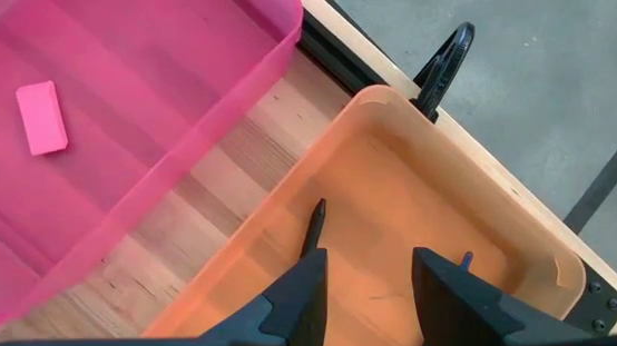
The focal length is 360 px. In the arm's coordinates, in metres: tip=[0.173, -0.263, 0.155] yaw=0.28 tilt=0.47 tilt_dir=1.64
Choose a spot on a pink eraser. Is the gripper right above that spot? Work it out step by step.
Pink eraser: at (41, 117)
Going straight down, the gripper lands at: (329, 246)
Gap right in the image ~ -0.201 m
Gap up in the image ~ 0.088 m
Image right, in the arm's axes = (cos(yaw), sin(yaw)) = (cos(0.28), sin(0.28)) = (0.961, 0.276)
Image up, in the arm's axes = (-sin(yaw), cos(yaw)) = (-0.276, 0.961)
Move = gap right * image right + gap up * image up = -0.201 * (0.961, 0.276) + 0.088 * (-0.276, 0.961) = (-0.217, 0.029) m
New position = tip + move = (0.173, -0.263) + (-0.217, 0.029) = (-0.044, -0.234) m
Length of the move = sqrt((-0.217)**2 + 0.029**2) = 0.219 m
Lined up (within 0.02 m)? 0.219 >= 0.02, so no
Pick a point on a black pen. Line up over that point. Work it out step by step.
Black pen: at (311, 228)
Going straight down, the gripper lands at: (329, 246)
Gap right in the image ~ -0.014 m
Gap up in the image ~ 0.013 m
Image right, in the arm's axes = (cos(yaw), sin(yaw)) = (cos(0.28), sin(0.28)) = (0.961, 0.276)
Image up, in the arm's axes = (-sin(yaw), cos(yaw)) = (-0.276, 0.961)
Move = gap right * image right + gap up * image up = -0.014 * (0.961, 0.276) + 0.013 * (-0.276, 0.961) = (-0.017, 0.009) m
New position = tip + move = (0.173, -0.263) + (-0.017, 0.009) = (0.156, -0.254) m
Length of the move = sqrt((-0.017)**2 + 0.009**2) = 0.019 m
Lined up before moving (within 0.02 m)? 0.019 < 0.02, so yes
